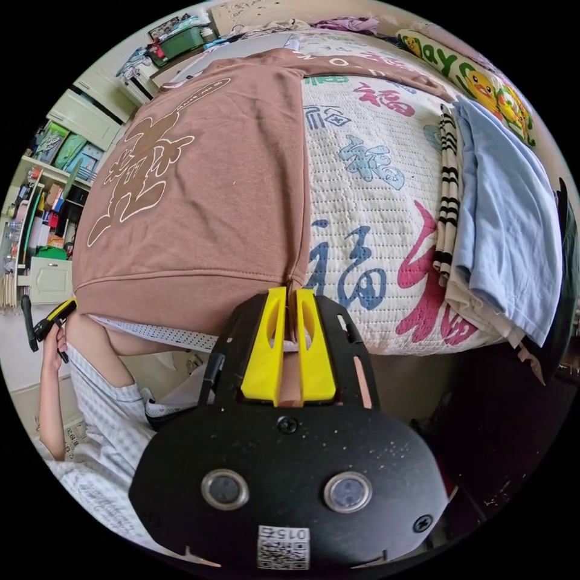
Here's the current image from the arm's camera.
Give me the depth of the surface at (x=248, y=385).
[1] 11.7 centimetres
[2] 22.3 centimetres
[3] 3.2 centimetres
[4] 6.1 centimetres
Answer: [4]
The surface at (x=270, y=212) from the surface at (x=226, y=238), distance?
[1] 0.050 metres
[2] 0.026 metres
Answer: [1]
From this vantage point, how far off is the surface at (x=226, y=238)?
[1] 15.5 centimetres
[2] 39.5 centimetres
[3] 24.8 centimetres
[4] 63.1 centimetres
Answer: [1]
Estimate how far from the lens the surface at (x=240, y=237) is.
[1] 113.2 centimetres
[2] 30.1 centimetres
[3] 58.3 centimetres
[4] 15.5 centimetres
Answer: [4]
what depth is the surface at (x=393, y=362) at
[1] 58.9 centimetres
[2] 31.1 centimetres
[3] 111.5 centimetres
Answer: [1]
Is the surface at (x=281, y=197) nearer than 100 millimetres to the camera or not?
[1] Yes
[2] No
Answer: [2]
